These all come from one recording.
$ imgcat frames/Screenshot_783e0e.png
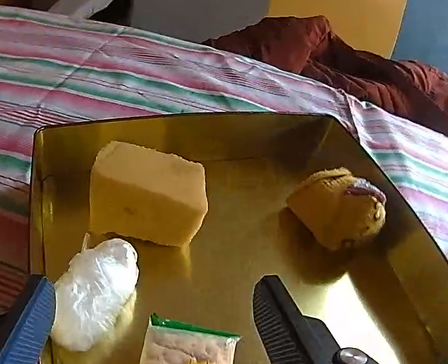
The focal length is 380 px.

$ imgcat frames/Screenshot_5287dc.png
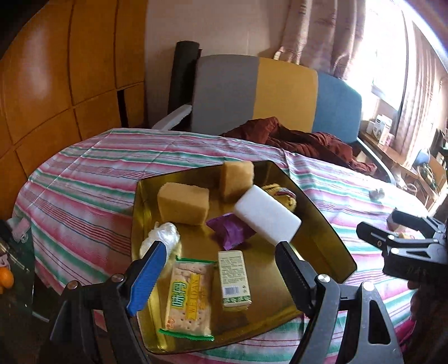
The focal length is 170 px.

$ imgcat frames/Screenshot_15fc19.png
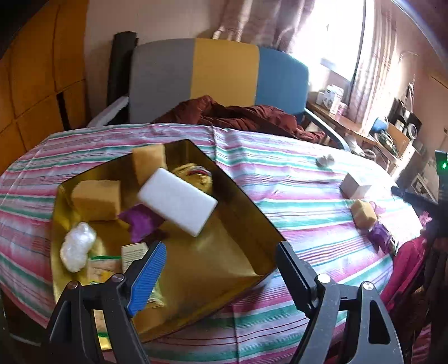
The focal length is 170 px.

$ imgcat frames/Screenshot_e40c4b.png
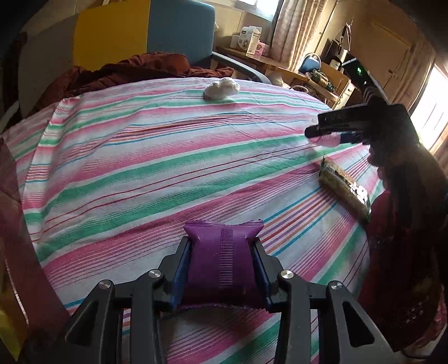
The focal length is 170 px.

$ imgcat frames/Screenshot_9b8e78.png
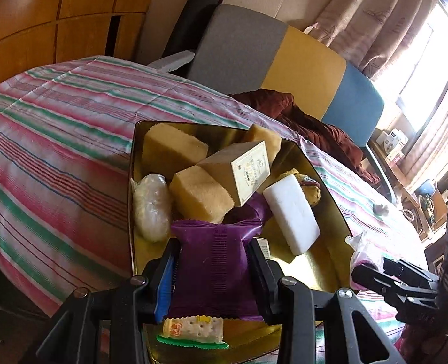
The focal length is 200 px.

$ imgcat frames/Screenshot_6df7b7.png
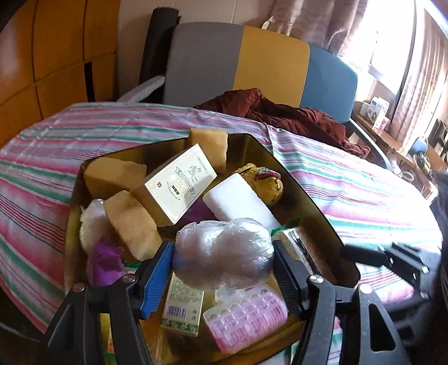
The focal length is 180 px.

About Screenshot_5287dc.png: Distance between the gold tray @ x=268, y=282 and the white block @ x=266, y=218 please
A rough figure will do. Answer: 0.09 m
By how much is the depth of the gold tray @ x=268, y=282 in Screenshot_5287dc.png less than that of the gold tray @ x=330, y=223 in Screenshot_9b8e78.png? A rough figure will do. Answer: 0.06 m
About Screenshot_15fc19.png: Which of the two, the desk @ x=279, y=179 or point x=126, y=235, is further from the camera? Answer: the desk @ x=279, y=179
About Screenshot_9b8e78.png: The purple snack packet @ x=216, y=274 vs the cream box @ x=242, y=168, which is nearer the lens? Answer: the purple snack packet
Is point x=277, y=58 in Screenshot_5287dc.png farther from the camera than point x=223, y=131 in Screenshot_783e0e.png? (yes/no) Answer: yes
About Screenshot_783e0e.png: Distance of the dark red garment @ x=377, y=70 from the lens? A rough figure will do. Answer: 0.65 m
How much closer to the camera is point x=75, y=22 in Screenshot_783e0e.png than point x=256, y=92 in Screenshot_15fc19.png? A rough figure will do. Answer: 0.35 m
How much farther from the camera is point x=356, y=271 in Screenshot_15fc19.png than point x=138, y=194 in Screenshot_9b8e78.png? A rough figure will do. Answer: 0.03 m
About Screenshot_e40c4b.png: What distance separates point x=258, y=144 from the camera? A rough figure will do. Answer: 0.23 m
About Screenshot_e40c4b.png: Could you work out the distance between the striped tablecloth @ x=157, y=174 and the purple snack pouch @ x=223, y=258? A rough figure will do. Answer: 0.11 m
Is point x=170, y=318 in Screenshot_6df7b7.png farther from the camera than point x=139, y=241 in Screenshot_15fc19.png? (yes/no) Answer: no
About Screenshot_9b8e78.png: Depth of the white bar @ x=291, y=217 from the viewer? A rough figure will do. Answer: 0.23 m
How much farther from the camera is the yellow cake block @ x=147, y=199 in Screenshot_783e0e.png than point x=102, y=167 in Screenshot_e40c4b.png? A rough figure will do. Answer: 0.10 m
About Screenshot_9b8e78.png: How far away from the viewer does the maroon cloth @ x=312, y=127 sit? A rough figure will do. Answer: 0.64 m
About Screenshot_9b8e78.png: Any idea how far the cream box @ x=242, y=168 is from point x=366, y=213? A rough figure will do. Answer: 0.42 m
